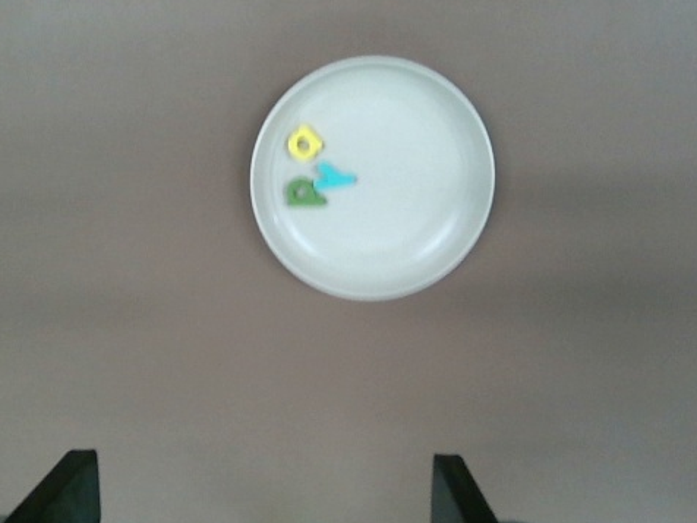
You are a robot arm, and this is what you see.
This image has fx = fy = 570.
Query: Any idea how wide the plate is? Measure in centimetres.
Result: 19.7
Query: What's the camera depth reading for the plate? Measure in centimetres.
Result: 47.8
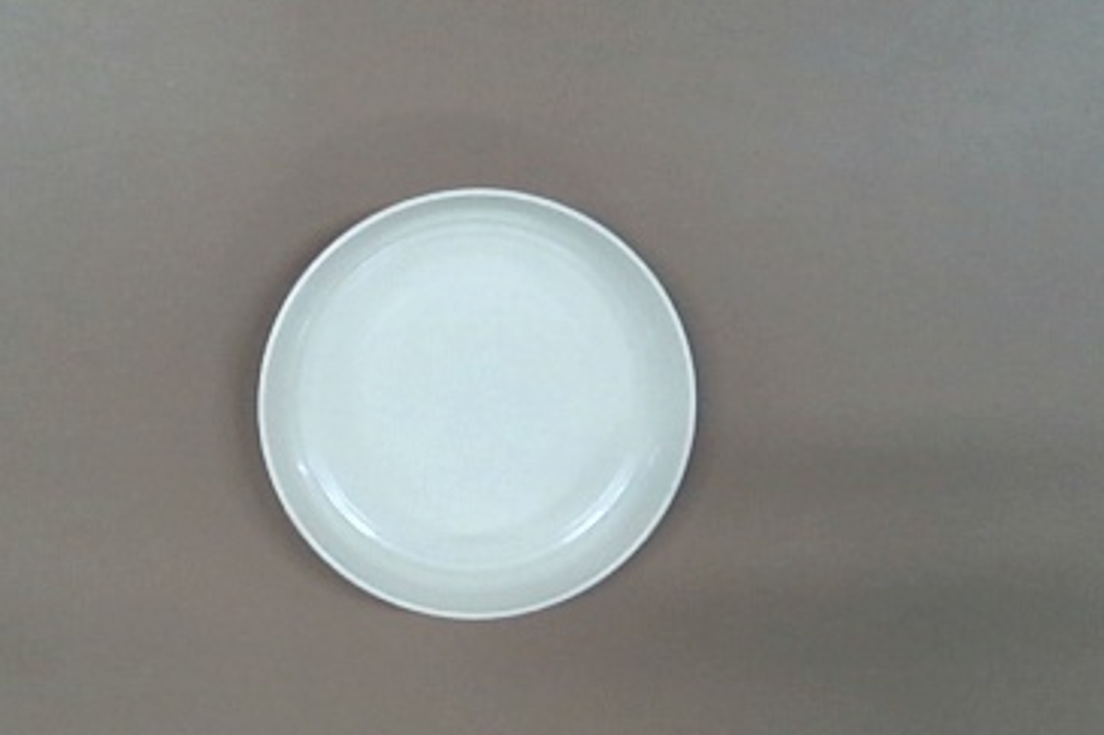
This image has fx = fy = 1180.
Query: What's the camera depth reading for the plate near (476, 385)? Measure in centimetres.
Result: 54.9
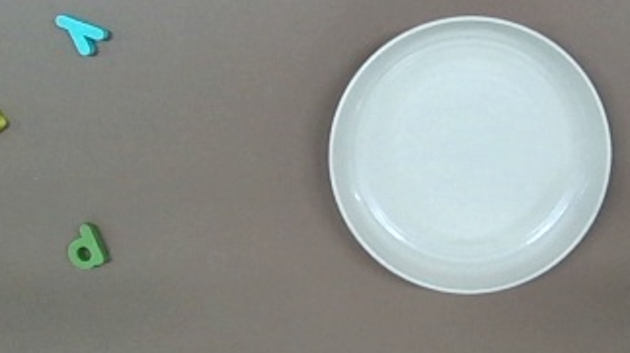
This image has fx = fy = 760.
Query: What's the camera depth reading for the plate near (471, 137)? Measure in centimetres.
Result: 54.9
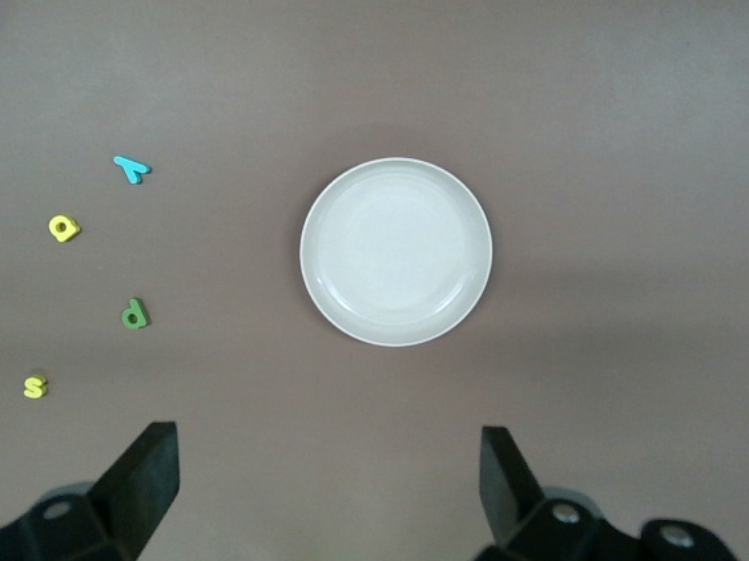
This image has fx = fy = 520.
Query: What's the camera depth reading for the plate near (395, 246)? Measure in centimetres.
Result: 55.0
